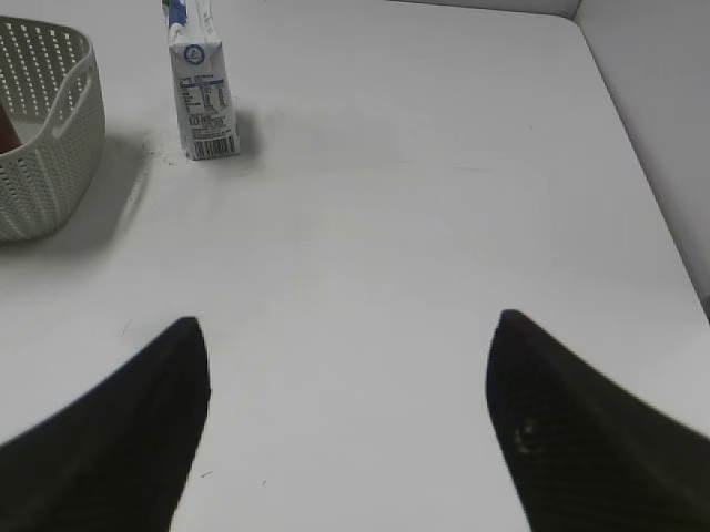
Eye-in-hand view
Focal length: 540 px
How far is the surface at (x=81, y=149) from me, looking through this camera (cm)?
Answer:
That's 37.5 cm.
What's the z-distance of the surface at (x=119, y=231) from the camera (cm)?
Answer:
Its depth is about 39.5 cm.
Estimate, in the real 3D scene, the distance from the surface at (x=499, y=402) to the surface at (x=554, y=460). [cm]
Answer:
approx 2.5 cm
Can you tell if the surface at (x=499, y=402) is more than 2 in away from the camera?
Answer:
yes
